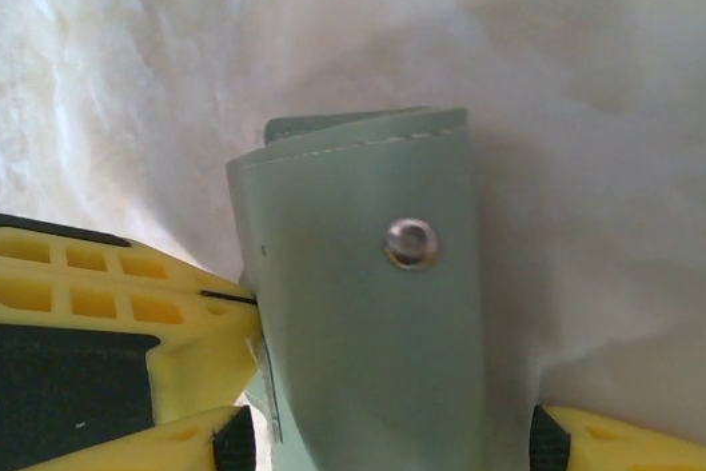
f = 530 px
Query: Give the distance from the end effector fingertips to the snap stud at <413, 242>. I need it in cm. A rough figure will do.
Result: Close to 4 cm.
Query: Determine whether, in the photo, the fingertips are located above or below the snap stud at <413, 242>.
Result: The fingertips appear below the snap stud at <413, 242> in the photo.
